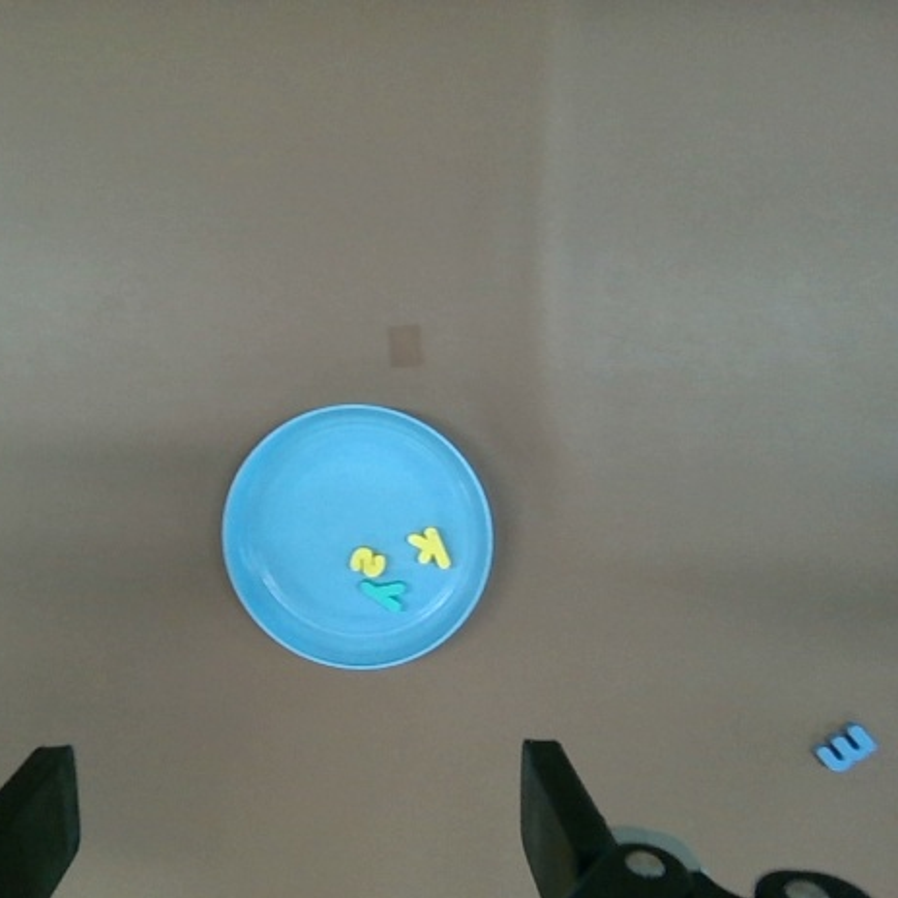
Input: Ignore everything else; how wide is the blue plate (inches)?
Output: Close to 7.8 in.
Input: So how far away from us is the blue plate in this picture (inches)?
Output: Approximately 22.0 in.
